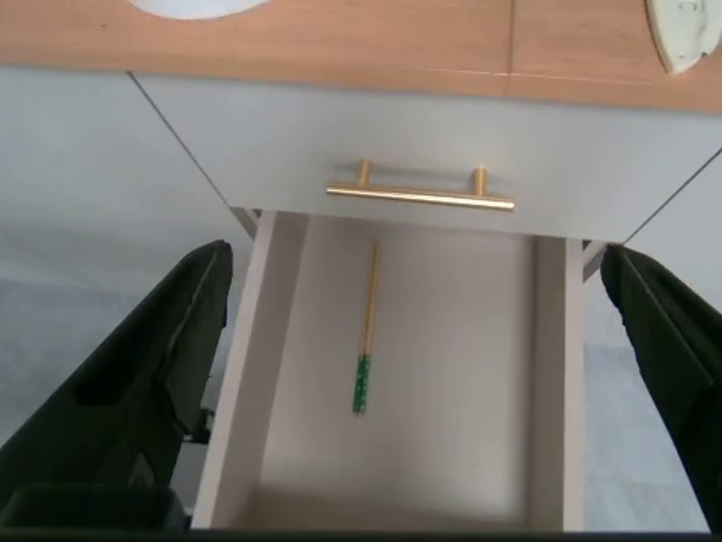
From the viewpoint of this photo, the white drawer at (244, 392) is 52.0 cm away.
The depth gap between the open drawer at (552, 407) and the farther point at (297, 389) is 10.9 cm.
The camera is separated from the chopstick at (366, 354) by 64.1 cm.
